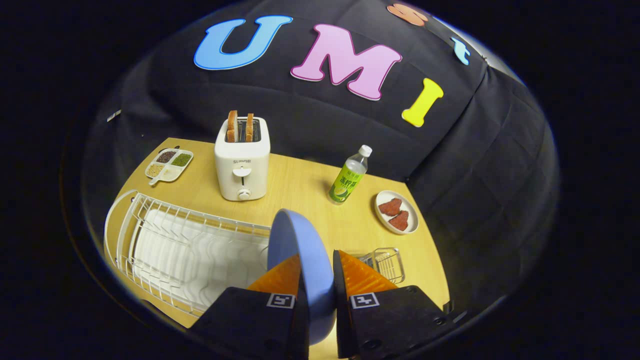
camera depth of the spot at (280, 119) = 50.8 centimeters
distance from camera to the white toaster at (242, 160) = 29.0 centimeters
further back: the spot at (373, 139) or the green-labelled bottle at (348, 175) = the spot at (373, 139)
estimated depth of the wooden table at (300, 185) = 49.7 centimeters
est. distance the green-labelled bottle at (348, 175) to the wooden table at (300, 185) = 16.6 centimeters
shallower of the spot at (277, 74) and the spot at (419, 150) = the spot at (277, 74)
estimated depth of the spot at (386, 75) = 42.1 centimeters
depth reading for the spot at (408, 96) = 50.8 centimeters
